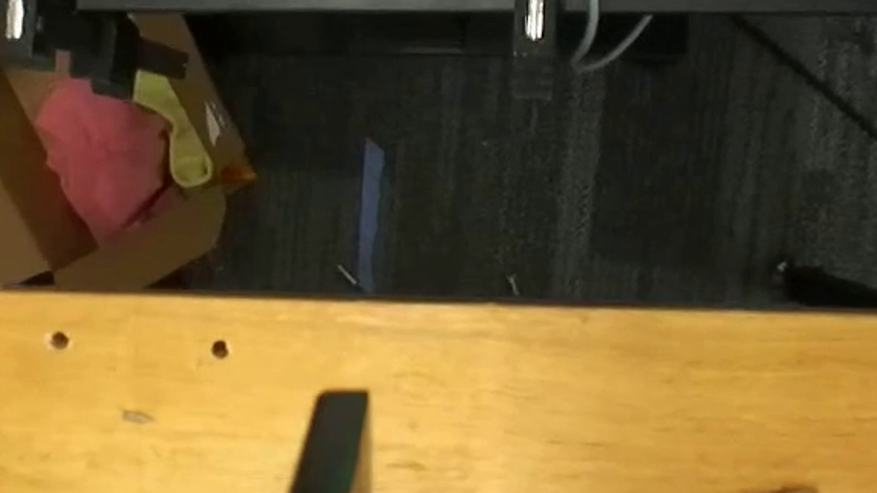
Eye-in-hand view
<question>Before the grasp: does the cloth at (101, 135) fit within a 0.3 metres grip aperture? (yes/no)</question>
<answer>yes</answer>
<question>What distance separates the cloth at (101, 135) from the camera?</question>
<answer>1.35 metres</answer>
